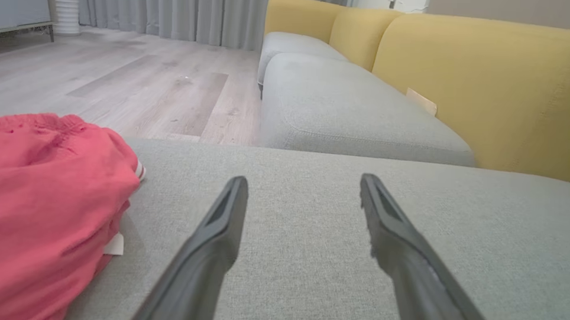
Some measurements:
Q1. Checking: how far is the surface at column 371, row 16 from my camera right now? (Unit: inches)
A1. 70.1 inches.

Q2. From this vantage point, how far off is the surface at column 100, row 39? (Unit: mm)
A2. 2910 millimetres.

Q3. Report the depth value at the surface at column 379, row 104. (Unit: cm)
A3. 88.0 centimetres.

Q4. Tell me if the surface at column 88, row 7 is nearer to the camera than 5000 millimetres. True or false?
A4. True.

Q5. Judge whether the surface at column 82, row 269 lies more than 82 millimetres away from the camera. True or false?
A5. True.

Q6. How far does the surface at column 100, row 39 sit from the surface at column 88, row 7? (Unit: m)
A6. 0.843 metres.

